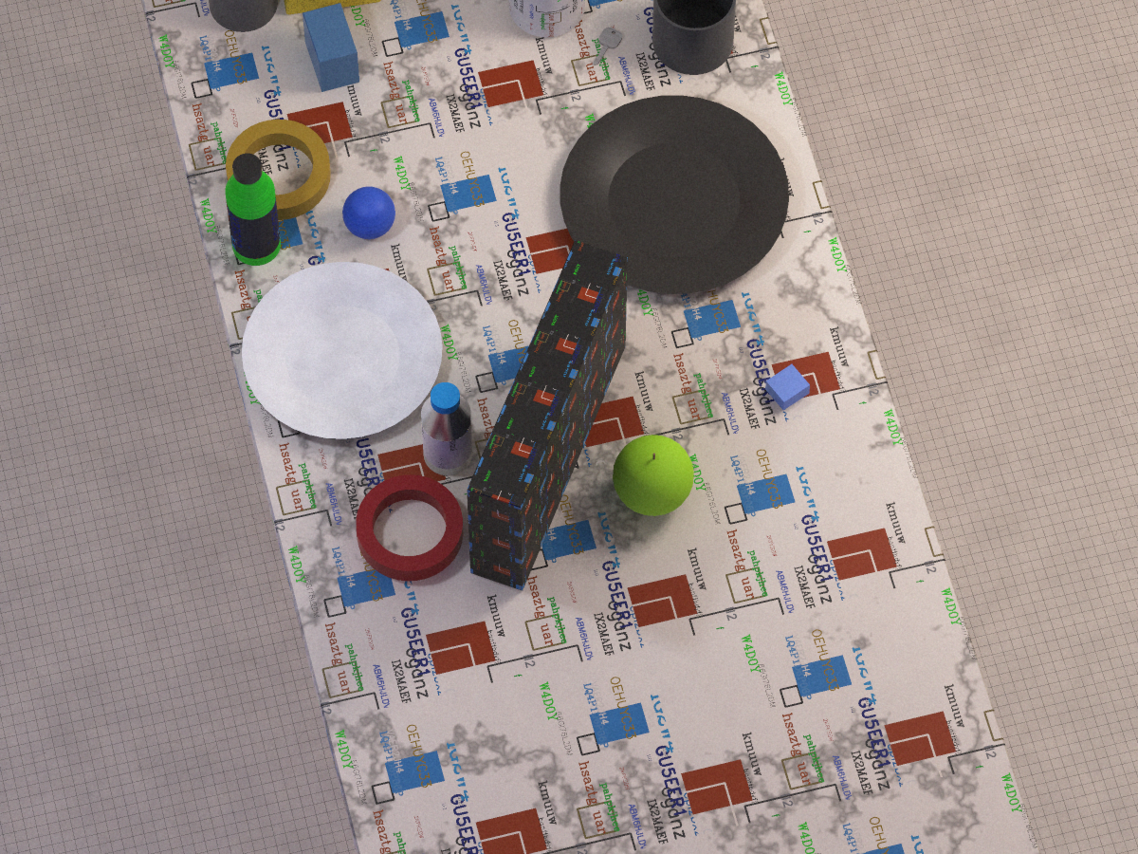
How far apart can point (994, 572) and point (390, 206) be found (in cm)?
99.3

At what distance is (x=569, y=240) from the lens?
16.210ft

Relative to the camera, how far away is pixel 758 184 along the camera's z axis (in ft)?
16.272

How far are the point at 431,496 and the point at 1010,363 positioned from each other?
109.1 cm

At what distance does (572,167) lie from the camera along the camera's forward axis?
16.284 feet

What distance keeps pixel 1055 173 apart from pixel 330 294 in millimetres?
1211

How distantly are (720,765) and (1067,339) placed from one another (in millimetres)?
1161

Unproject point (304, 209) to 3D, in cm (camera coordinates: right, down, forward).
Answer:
(-28.1, -23.2, 494.8)

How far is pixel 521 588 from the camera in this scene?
474.9cm

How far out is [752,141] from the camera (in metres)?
4.980

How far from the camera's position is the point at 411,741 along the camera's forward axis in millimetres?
4677

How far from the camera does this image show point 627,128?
196.44 inches

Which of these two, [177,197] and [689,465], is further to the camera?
[177,197]

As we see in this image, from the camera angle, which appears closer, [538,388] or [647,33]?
[538,388]

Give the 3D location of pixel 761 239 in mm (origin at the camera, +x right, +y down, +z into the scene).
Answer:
(203, -198, 4925)

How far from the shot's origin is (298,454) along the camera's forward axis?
482.4 cm

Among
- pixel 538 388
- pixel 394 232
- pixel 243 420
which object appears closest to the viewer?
pixel 538 388
